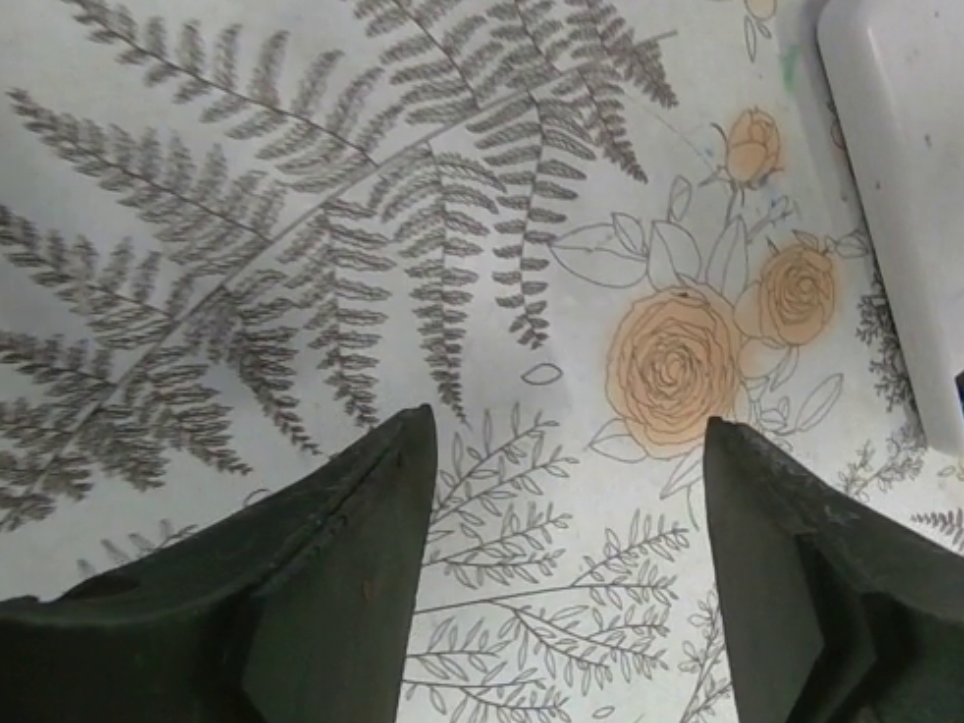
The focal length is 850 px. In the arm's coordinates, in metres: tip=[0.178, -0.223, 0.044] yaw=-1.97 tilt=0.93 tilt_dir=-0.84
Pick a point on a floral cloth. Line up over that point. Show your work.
Floral cloth: at (264, 148)
Where the gripper would land: (491, 414)
Error right in the image ≈ -0.045 m
Error up in the image ≈ 0.053 m
Image right, in the arm's axes = (cos(yaw), sin(yaw)) = (cos(-1.97), sin(-1.97)) = (-0.389, -0.921)
Image up, in the arm's axes = (-sin(yaw), cos(yaw)) = (0.921, -0.389)
Move = error right * image right + error up * image up = -0.045 * (-0.389, -0.921) + 0.053 * (0.921, -0.389) = (0.066, 0.021) m
Target = tip + move = (0.178, -0.223) + (0.066, 0.021) = (0.244, -0.202) m
Length of the move = sqrt(0.066^2 + 0.021^2) = 0.069 m
Lined up before moving (within 0.02 m)? 0.069 >= 0.02, so no
